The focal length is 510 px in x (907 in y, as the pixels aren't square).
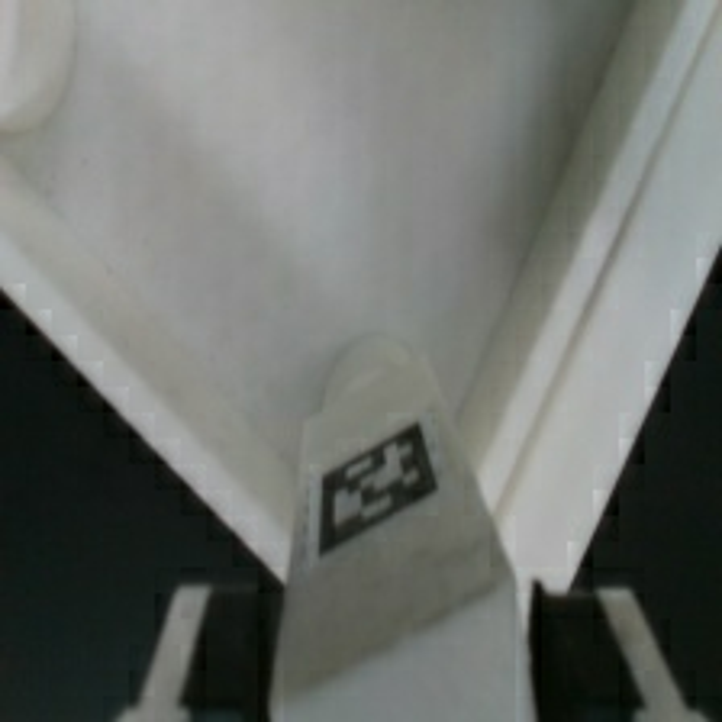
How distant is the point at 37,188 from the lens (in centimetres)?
13.4

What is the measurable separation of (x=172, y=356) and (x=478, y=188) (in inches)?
3.41

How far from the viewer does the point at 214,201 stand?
13.7 cm

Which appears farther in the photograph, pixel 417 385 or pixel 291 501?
pixel 291 501

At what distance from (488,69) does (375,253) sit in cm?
4.1

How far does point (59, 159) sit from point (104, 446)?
4.6 centimetres

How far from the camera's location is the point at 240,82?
0.134m

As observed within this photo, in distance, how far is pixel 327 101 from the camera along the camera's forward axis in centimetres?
13.5

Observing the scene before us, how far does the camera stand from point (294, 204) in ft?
0.453

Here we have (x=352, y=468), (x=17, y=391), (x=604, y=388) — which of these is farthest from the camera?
(x=17, y=391)

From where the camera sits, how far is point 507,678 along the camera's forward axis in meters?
0.060

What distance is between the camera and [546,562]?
0.420 feet

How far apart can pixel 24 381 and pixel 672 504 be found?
19.4 cm

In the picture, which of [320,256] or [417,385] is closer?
[417,385]

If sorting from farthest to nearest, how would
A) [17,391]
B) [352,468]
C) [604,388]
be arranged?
[17,391]
[604,388]
[352,468]

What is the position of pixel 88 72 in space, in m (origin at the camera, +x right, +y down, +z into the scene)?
(-0.071, -0.041, 0.131)

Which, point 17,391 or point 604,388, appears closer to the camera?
point 604,388

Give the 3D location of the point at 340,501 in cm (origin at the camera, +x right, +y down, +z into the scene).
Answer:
(-0.5, 1.4, 8.8)

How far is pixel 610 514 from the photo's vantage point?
0.516 feet

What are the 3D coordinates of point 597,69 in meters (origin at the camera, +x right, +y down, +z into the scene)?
(0.062, -0.043, 0.138)

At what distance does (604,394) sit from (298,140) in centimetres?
8.6

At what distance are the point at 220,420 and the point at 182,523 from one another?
0.032 metres

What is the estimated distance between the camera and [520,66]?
0.137m
